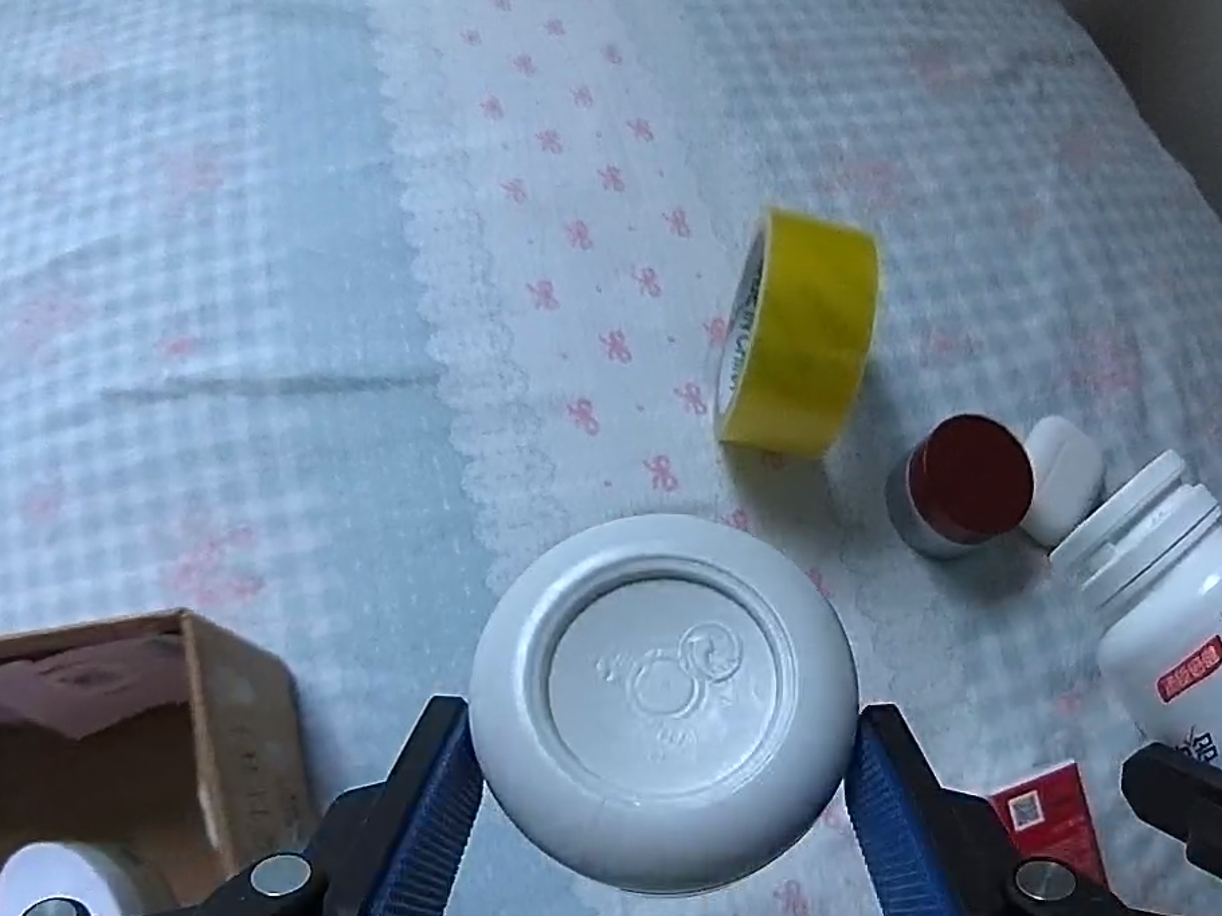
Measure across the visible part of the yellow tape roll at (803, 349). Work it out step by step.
Real size ≈ 8.9 cm
Edges: (774, 456), (824, 221)
Size in the image = √((824 - 774)² + (456 - 221)²) = 240 px
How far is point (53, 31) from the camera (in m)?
0.367
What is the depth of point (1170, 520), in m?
0.146
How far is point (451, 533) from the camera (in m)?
0.322
